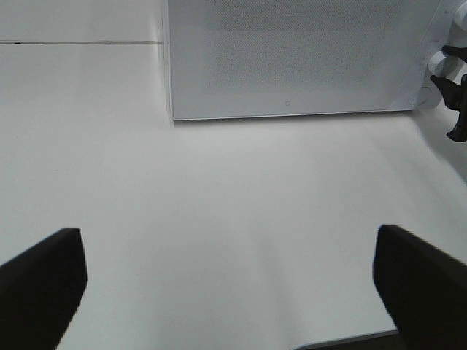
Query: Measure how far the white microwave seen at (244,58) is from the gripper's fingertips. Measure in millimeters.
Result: 362
